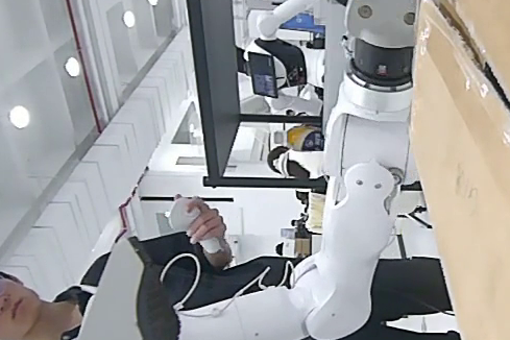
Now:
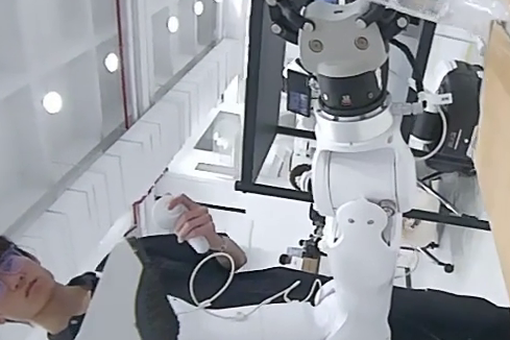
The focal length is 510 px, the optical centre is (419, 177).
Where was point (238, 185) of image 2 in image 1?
[206, 180]
